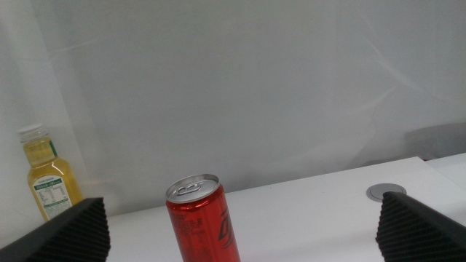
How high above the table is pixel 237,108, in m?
0.154 m

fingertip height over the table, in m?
0.213 m

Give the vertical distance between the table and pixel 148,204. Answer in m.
0.000 m

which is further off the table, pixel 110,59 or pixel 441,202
pixel 110,59

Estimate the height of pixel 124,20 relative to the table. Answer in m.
0.335 m

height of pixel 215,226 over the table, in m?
0.116 m

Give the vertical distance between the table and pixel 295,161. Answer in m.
0.027 m

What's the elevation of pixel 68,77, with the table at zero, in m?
0.266 m

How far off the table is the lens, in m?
0.277 m

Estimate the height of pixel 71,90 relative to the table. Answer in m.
0.244 m

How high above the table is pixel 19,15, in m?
0.376 m

